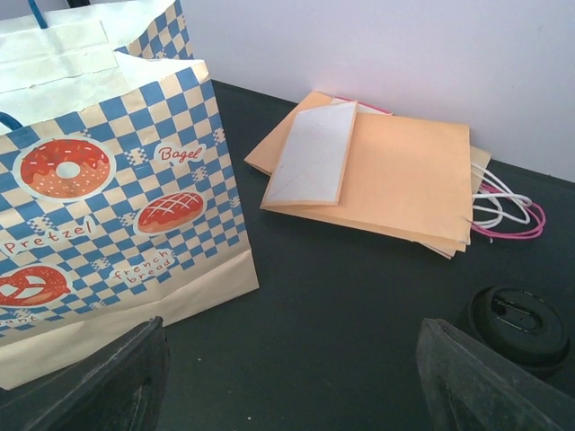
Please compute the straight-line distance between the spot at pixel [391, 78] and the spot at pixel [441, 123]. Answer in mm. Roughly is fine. My estimate is 105 mm.
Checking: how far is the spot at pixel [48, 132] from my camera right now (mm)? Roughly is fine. Looks like 183 mm.
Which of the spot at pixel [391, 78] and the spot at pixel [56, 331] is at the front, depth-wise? Pretty sure it's the spot at pixel [56, 331].
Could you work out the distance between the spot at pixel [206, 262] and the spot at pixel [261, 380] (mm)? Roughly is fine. That's roughly 137 mm.
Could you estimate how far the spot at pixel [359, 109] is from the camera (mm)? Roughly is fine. 572 mm.
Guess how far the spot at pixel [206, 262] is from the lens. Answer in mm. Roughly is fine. Roughly 336 mm from the viewpoint.
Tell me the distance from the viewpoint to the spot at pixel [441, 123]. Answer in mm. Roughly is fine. Maybe 530 mm.
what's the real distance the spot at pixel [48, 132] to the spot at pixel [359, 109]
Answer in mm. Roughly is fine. Looks like 479 mm.
